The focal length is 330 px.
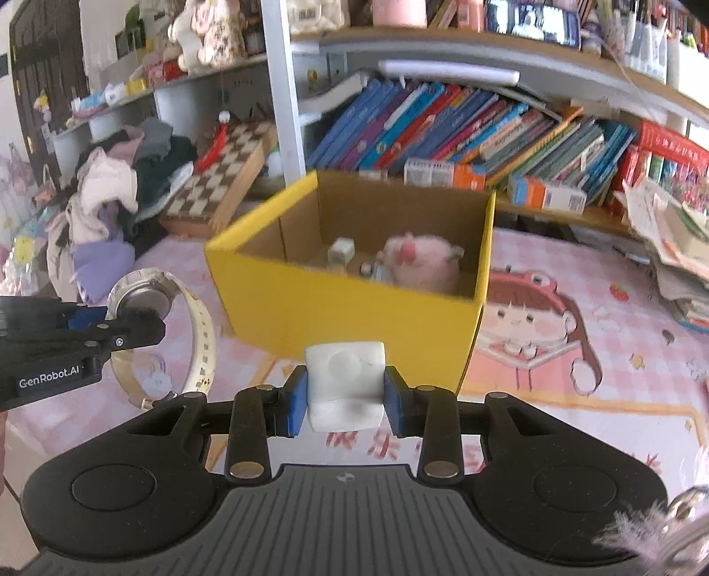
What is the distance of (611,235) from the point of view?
17.96 inches

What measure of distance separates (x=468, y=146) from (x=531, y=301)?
1.056ft

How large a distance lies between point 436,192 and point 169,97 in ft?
2.483

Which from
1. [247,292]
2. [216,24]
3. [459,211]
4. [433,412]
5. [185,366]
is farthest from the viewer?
[216,24]

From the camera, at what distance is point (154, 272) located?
0.563ft

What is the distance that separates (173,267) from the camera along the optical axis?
1.585 ft

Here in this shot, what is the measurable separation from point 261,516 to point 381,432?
23.0cm

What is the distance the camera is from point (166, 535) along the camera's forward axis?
0.118 feet

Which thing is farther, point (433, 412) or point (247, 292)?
point (247, 292)

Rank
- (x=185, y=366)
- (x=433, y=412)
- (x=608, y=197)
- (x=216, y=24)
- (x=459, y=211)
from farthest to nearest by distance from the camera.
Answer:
(x=608, y=197)
(x=216, y=24)
(x=459, y=211)
(x=185, y=366)
(x=433, y=412)

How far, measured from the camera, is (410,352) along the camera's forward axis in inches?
9.67

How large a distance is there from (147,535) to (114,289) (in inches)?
6.71

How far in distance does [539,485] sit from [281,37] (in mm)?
621

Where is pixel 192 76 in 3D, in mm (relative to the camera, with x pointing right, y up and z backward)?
(-348, 501, -577)

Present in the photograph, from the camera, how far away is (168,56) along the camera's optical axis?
54.5cm

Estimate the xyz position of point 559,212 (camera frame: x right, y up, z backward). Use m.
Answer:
(0.374, 0.146, -0.475)

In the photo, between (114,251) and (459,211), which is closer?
(459,211)

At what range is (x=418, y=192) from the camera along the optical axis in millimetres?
379

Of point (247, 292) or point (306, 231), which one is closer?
point (247, 292)

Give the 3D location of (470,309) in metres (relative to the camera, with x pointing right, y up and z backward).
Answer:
(0.080, -0.009, -0.200)

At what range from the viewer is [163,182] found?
0.574m

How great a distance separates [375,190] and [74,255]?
52.3 centimetres

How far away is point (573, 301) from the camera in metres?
0.358
